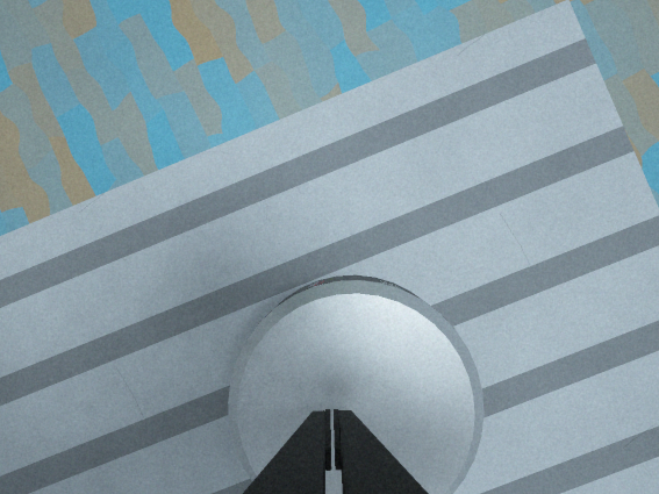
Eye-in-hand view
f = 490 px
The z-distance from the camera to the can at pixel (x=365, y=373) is 16.1 centimetres.
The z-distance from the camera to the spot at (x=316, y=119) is 19.6 centimetres.
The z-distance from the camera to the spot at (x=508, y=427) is 19.5 centimetres.
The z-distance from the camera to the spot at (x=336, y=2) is 19.6 centimetres.
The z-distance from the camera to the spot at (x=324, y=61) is 19.7 centimetres.
